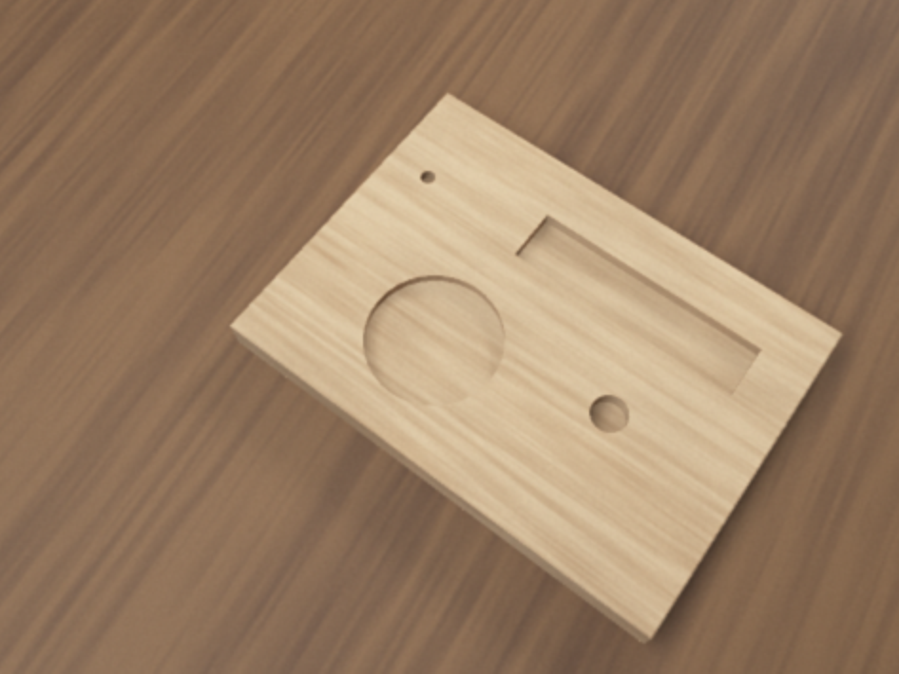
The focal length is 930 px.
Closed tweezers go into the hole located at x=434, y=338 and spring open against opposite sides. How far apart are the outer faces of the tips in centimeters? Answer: 4 centimeters
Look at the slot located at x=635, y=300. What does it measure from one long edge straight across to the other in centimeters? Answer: 2 centimeters
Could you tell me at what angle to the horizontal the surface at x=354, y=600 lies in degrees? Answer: 0°
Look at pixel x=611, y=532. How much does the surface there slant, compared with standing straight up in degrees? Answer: 90°
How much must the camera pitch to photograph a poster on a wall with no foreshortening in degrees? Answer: 67°
